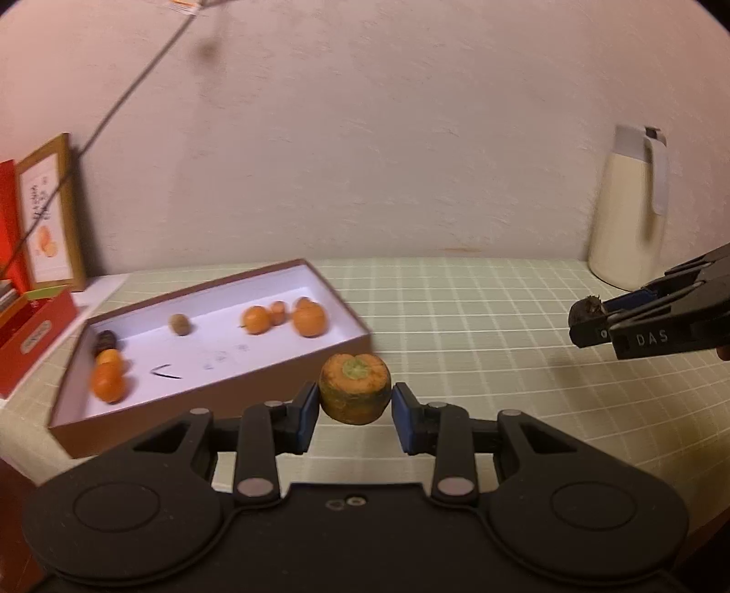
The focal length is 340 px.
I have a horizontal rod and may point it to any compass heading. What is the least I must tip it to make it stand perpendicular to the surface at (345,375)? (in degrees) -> About 77 deg.
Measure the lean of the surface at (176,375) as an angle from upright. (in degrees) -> About 89 deg.
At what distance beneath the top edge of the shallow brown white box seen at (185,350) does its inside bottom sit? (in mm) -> About 43 mm.
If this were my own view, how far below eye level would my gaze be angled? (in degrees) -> About 29 deg.
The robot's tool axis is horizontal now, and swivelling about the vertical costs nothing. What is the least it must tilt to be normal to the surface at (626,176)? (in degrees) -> About 6 deg.
